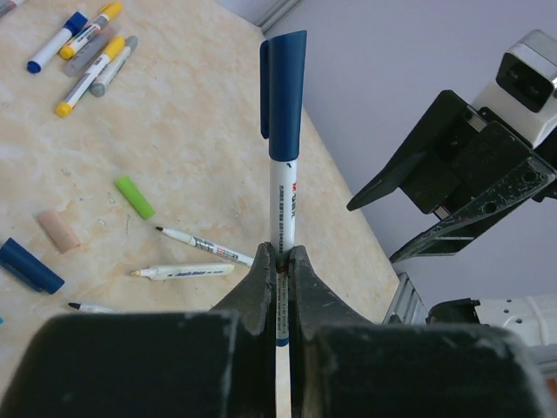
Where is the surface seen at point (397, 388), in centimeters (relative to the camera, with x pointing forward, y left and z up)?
(3.0, -1.0, -1.6)

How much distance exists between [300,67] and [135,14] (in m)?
0.445

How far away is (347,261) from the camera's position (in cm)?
60.7

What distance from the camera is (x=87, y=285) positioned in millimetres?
237

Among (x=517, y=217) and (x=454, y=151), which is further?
(x=517, y=217)

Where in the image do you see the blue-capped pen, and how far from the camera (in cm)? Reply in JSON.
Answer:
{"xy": [283, 186], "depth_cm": 12.1}

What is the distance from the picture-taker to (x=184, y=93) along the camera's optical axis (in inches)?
17.50

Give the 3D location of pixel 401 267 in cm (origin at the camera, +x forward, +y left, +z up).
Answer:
(84.3, -29.5, -14.5)

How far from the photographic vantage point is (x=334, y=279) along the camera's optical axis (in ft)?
1.759

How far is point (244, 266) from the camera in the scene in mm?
380

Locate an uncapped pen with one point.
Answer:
[89,307]

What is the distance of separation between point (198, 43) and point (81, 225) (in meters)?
0.404

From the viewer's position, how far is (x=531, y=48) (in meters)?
0.222

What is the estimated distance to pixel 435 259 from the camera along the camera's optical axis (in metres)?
0.806

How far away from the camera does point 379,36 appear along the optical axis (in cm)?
76.9

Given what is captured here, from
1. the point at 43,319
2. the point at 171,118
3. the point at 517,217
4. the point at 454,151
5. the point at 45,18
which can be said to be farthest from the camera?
the point at 517,217

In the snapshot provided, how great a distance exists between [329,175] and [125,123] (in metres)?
0.480

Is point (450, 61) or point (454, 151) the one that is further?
point (450, 61)

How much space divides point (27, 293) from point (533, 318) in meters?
0.558
